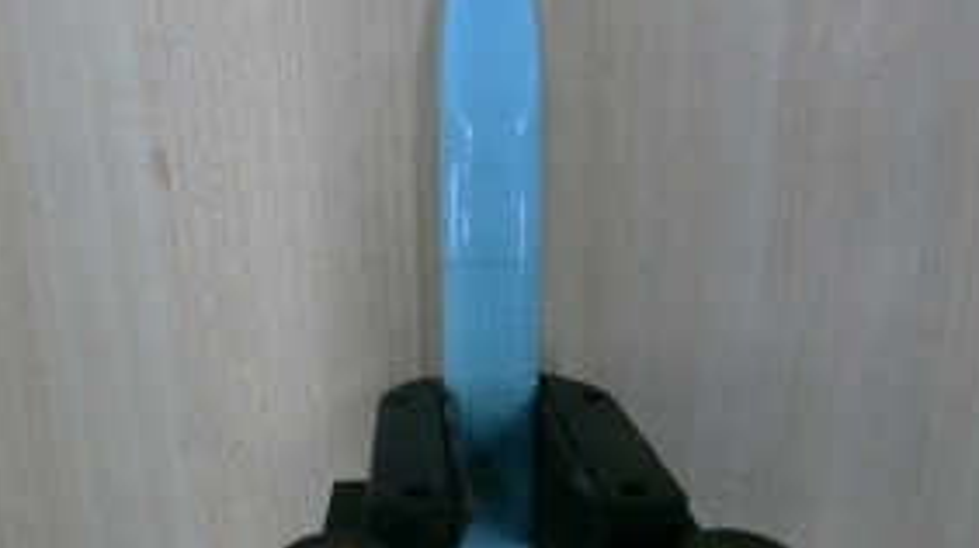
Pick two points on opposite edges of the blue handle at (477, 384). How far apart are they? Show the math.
Actual span ≈ 1.0 cm
Endpoints: (446, 384), (536, 384)
Span in the image = 536 - 446 = 90 px
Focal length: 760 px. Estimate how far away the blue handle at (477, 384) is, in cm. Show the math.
Depth = focal length * actual span / span in the image = 760 * 1.0 / 90 = 8.4 cm
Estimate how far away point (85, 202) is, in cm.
10.1
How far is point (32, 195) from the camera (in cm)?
10.1
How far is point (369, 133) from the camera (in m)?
0.10
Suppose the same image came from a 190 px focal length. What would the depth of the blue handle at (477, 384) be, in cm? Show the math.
Depth = focal length * actual span / span in the image = 190 * 1.0 / 90 = 2.1 cm
